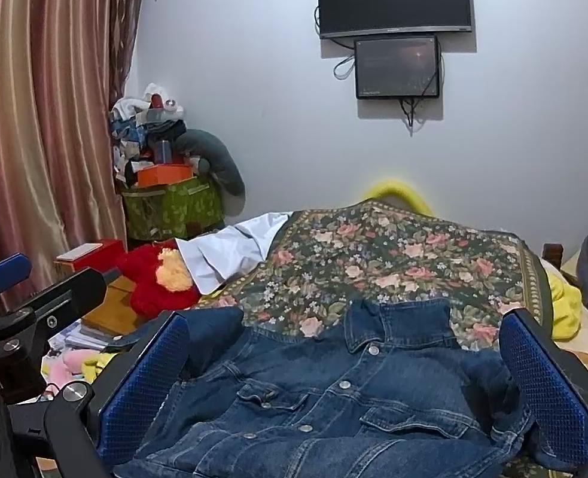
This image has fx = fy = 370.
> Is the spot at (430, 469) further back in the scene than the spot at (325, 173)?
nope
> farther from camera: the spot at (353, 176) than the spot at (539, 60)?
yep
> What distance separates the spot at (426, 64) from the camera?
about 144 cm
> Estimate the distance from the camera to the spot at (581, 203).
about 140 cm
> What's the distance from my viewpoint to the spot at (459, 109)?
about 152 cm
